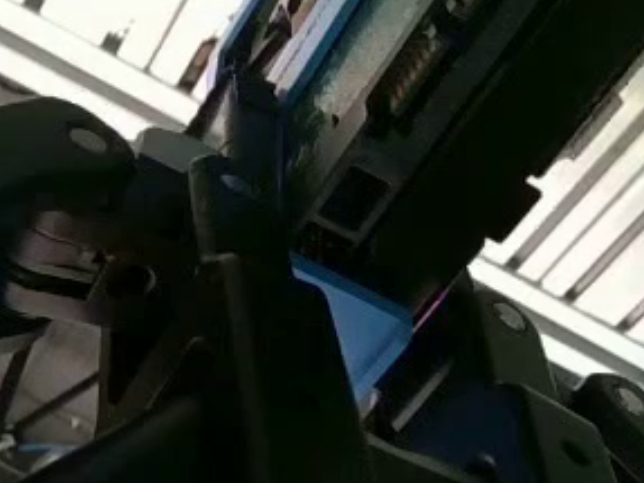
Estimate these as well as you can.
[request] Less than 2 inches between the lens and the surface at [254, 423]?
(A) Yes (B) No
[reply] (B) No
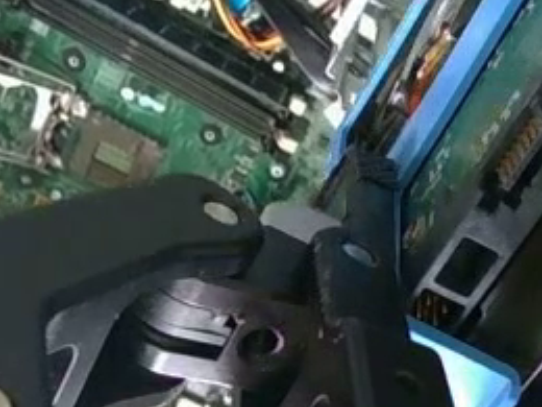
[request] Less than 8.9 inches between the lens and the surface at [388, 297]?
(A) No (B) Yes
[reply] (B) Yes
